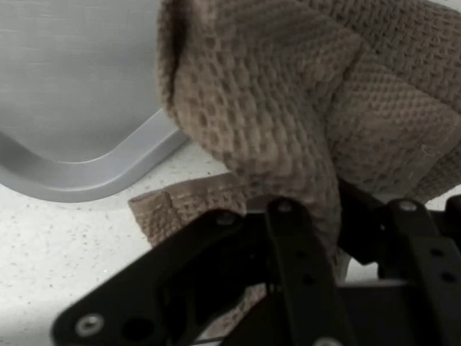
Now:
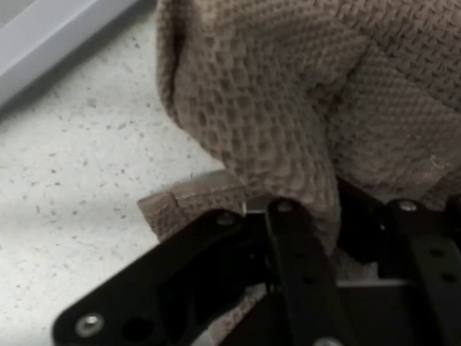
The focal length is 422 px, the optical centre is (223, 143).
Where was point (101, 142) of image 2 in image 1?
hidden
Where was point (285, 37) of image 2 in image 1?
moved
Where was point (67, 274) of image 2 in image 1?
hidden
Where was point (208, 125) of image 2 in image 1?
moved
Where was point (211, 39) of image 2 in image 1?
moved
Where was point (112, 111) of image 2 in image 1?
hidden
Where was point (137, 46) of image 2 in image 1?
hidden
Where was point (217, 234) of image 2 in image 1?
on the gripper
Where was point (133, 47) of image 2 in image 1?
hidden
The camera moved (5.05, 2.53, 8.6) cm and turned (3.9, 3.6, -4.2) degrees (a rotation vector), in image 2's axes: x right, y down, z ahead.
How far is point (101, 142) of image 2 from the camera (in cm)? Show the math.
Same point in image 1: hidden, so can't triangulate
Estimated depth ≈ 19.7 cm
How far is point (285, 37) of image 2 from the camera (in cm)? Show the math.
Same point in image 1: it moved, so can't triangulate
Estimated depth ≈ 13.6 cm
